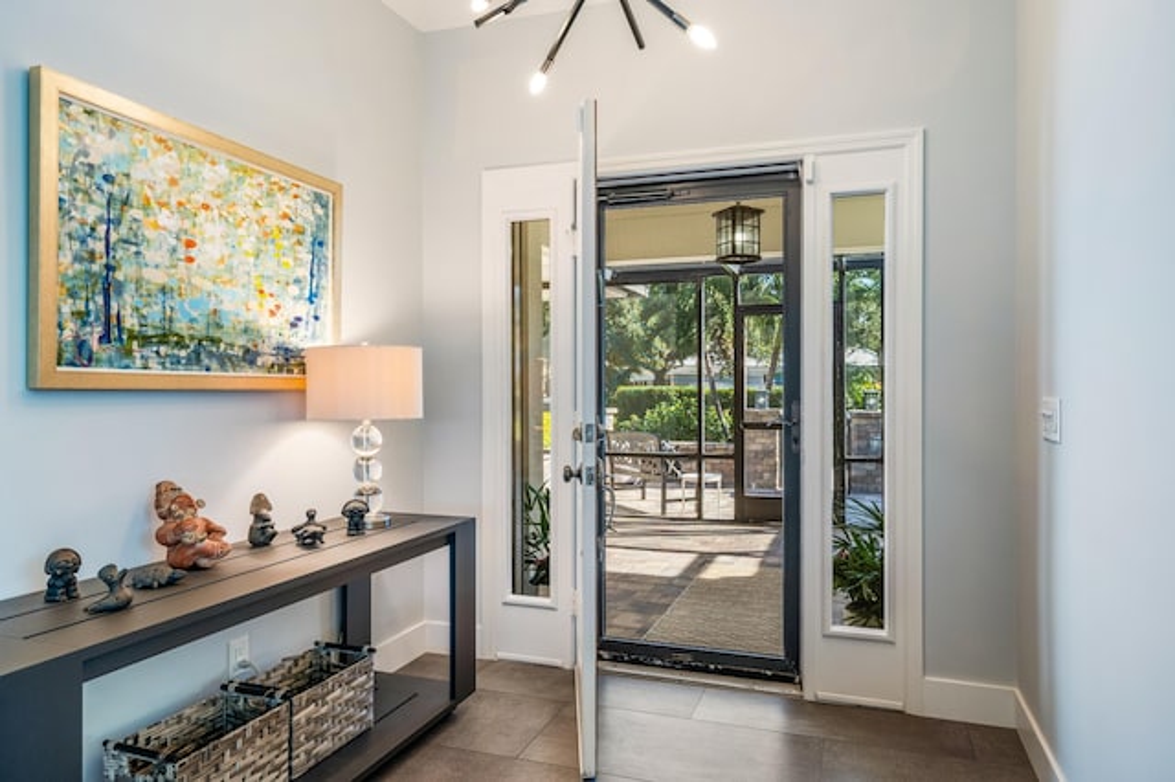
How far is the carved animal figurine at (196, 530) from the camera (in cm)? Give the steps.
Edges: (172, 484), (173, 569)
Physical size ≈ 22.8 cm
Size in pixels = √((173 - 172)² + (569 - 484)²) = 85 px
Focal length ≈ 750 px
Distance from the camera = focal length × physical size / size in pixels = 750 × 22.8 / 85 = 201.2 cm
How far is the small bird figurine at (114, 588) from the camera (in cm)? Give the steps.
Edges: (109, 563), (109, 613)
Physical size ≈ 11.3 cm
Size in pixels = 613 - 563 = 50 px
Distance from the camera = focal length × physical size / size in pixels = 750 × 11.3 / 50 = 169.5 cm
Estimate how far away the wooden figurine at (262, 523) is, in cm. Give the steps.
Edges: (263, 492), (260, 547)
Physical size ≈ 17.4 cm
Size in pixels = √((263 - 260)² + (547 - 492)²) = 55 px
Distance from the camera = focal length × physical size / size in pixels = 750 × 17.4 / 55 = 237.3 cm
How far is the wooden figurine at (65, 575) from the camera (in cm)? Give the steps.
Edges: (62, 547), (62, 601)
Physical size ≈ 12.6 cm
Size in pixels = 601 - 547 = 54 px
Distance from the camera = focal length × physical size / size in pixels = 750 × 12.6 / 54 = 175.0 cm
